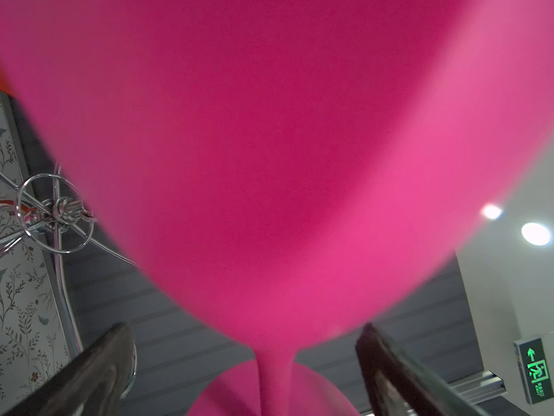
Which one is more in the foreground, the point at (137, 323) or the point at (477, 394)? The point at (137, 323).
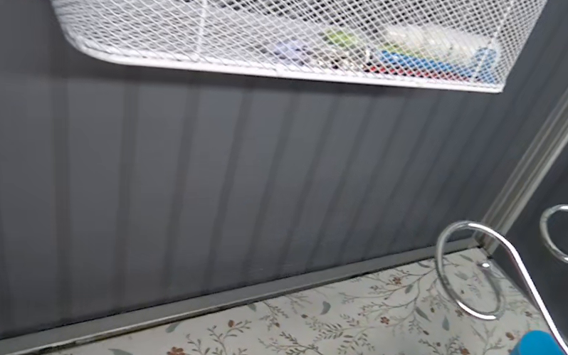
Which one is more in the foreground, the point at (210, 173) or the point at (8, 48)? The point at (8, 48).
